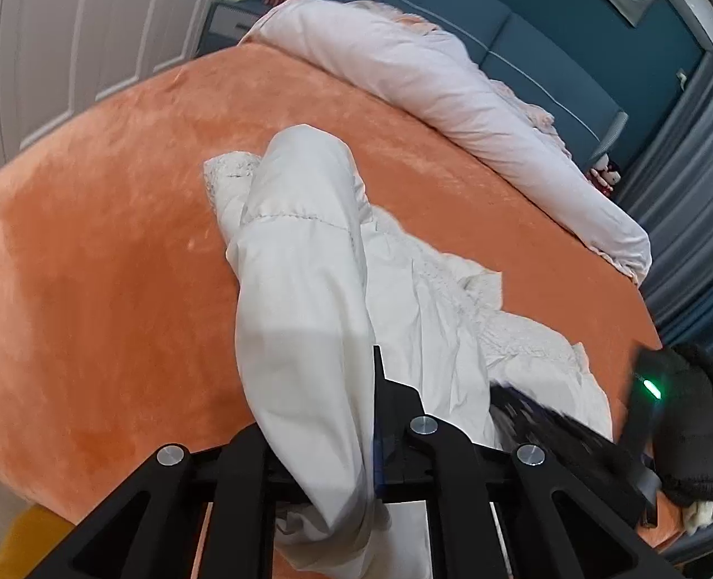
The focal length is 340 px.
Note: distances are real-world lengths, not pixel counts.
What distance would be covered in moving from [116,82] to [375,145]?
3.671 feet

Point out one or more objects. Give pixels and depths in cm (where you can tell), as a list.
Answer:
- blue headboard (464,6): 120.6 cm
- orange bed cover (91,245): 25.0 cm
- rolled pale pink duvet (442,84): 80.2 cm
- large white coat (308,256)
- black jacket (709,435)

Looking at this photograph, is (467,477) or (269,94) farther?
(269,94)

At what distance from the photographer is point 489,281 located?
43.2 cm

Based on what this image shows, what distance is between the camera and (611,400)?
50.2 cm

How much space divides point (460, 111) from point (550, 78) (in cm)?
109.7

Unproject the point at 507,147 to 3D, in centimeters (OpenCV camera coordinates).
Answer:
(43.0, -39.8, 85.2)

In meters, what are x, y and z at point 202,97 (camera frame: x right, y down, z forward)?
(-0.261, -0.320, 0.475)

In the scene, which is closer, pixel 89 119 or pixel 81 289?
pixel 81 289

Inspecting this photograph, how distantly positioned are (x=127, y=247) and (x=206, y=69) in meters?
0.500

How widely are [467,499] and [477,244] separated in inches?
22.47

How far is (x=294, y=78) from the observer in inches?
27.57

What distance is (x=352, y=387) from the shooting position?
0.293 ft

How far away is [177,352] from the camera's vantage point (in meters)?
0.247

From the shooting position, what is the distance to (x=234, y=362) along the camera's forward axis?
268 millimetres

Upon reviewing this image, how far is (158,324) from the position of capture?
251mm

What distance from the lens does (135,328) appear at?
23.7cm
